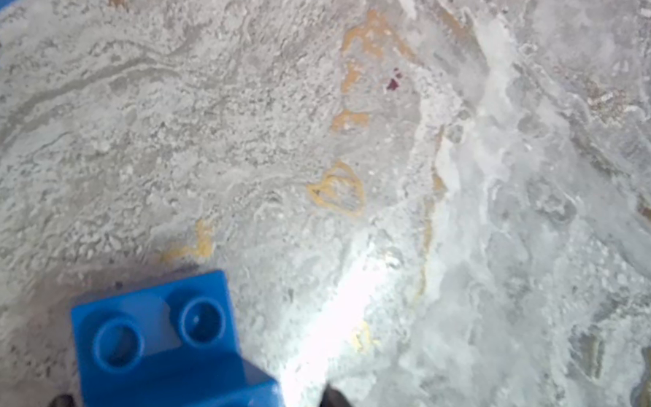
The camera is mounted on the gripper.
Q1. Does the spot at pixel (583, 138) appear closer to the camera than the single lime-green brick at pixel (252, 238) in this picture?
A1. I can't tell, because I don't see any single lime-green brick.

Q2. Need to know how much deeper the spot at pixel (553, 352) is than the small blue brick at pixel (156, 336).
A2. 74 millimeters

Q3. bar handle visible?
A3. no

